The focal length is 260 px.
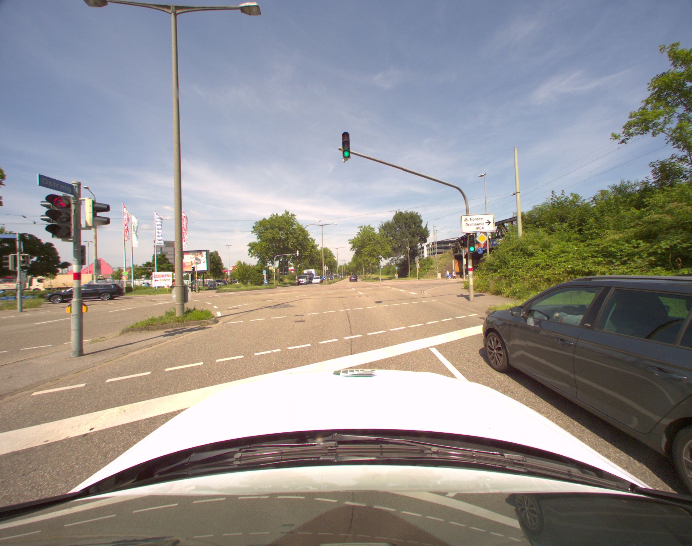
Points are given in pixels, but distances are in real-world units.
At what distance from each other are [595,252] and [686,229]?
105 inches

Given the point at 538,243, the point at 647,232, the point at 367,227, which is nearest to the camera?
the point at 647,232

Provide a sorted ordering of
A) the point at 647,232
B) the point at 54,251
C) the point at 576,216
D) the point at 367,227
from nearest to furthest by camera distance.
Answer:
1. the point at 647,232
2. the point at 576,216
3. the point at 54,251
4. the point at 367,227

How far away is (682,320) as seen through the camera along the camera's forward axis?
6.03 feet

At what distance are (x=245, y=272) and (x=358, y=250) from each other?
24676 mm

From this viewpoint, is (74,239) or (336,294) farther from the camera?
(336,294)

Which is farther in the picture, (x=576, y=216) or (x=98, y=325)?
(x=576, y=216)

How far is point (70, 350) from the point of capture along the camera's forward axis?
18.2 ft

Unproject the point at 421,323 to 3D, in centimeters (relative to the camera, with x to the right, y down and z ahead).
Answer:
(205, 147, 746)

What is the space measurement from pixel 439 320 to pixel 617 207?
1311 cm

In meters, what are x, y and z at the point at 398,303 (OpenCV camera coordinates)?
(2.31, 1.52, 12.45)

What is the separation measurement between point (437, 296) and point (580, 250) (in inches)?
263

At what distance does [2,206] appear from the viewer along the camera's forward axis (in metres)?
31.9

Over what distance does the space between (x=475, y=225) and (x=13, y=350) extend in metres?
15.4

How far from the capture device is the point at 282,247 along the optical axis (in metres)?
45.8

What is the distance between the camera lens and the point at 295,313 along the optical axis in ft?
33.2

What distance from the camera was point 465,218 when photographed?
39.8ft

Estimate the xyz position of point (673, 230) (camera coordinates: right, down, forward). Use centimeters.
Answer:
(1079, -136, 865)

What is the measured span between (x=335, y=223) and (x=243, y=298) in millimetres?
28523

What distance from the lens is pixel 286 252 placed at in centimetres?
5154

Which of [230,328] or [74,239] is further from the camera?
[230,328]

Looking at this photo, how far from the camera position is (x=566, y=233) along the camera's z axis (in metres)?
16.2

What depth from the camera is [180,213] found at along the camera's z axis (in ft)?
26.5
